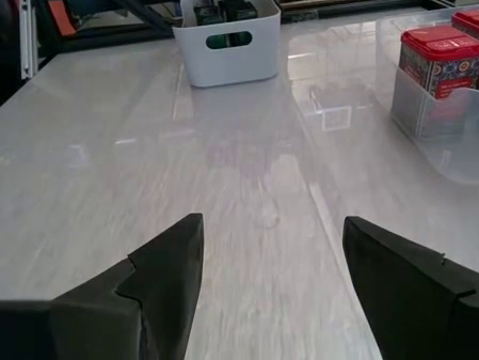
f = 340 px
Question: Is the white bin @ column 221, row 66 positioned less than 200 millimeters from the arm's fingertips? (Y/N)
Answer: N

